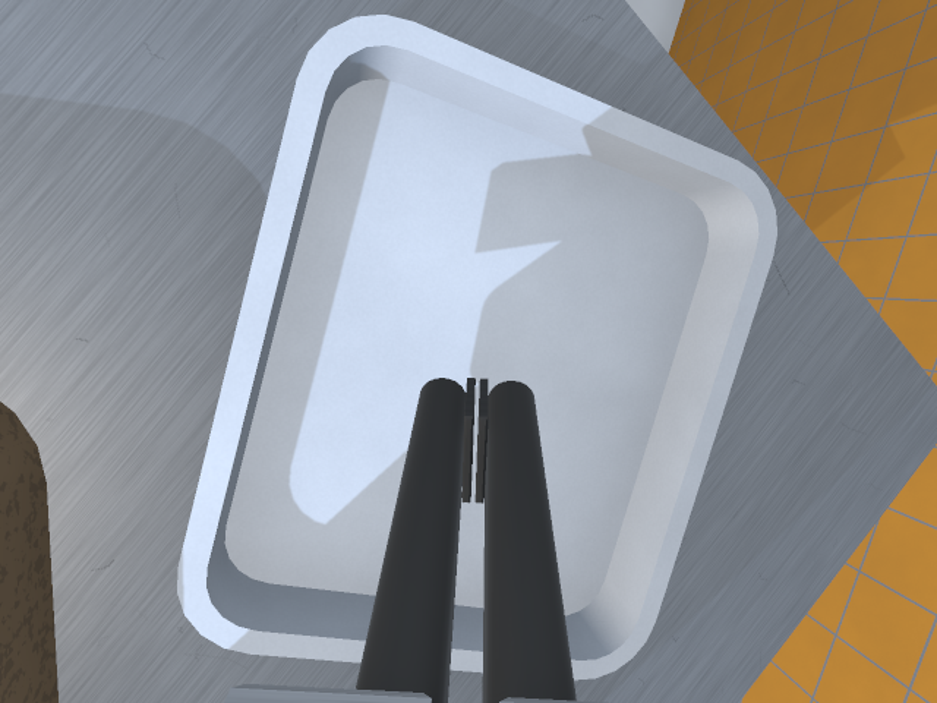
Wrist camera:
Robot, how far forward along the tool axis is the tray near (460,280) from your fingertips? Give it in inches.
1.3
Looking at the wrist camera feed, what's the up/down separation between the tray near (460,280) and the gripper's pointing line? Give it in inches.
up by 0.9
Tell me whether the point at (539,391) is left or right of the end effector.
right
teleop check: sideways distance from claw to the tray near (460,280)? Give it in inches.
left by 0.2
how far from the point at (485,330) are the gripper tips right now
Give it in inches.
1.2
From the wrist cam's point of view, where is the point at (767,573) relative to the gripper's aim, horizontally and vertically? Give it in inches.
right by 4.1 / down by 3.4
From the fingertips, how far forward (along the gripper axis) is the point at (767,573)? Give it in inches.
1.1
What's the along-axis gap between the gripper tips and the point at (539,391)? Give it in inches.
1.1
